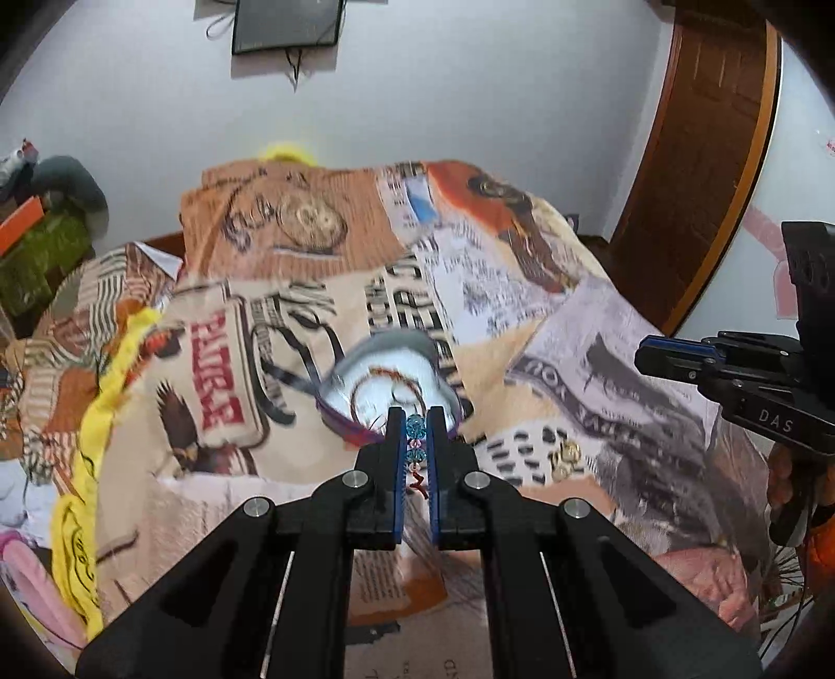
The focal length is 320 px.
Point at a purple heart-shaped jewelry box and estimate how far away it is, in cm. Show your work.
Position in the image: (388, 384)
Endpoints: (315, 394), (444, 378)
Span in the image = sqrt((444 - 315)^2 + (394 - 378)^2) = 130 px
Physical span: about 9.5 cm
Distance from the camera = focal length * physical span / span in the image = 320 * 9.5 / 130 = 23.4 cm
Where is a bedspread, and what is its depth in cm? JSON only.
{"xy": [573, 339], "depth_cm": 28.7}
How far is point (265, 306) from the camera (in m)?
0.31
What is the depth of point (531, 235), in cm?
60.2
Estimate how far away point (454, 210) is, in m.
0.65
